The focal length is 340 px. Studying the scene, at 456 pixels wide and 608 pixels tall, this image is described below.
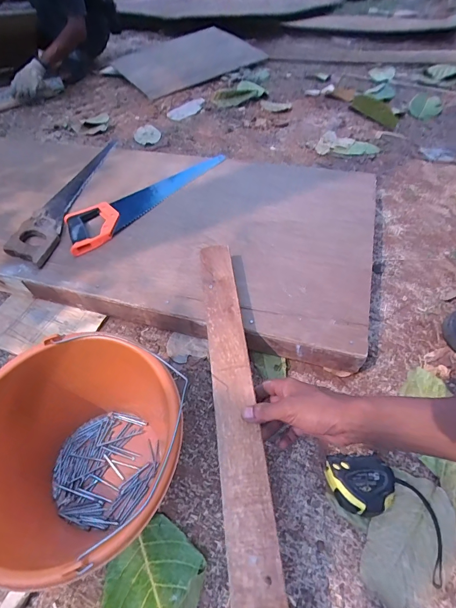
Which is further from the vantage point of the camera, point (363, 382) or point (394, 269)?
point (394, 269)

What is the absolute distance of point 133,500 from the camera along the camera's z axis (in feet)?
1.583

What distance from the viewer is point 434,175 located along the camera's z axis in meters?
0.938

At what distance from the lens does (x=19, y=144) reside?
99.9 cm

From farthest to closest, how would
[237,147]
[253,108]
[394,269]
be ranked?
[253,108] > [237,147] > [394,269]

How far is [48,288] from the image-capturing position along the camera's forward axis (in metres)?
0.654

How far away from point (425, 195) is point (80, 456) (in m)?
0.951

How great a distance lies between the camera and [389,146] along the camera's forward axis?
3.391ft

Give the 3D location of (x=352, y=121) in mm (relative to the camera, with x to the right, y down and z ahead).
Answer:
(433, -640, 1182)

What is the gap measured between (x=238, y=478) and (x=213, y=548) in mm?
120

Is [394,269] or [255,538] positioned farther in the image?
[394,269]

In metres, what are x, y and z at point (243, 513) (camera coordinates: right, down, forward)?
(0.016, 0.230, 0.392)

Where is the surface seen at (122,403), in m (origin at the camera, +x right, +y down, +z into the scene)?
(-0.169, 0.158, 0.554)

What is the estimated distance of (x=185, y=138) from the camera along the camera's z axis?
3.736 feet

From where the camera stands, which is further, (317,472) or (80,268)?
(80,268)

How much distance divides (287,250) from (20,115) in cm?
137.6

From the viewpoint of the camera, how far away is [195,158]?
2.885 feet

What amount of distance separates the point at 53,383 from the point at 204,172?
0.611m

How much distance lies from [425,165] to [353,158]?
19.8cm

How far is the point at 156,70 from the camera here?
1.493 m

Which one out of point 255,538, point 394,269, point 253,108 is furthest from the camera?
point 253,108

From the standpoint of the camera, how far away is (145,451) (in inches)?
20.41

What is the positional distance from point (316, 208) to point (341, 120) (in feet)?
2.320
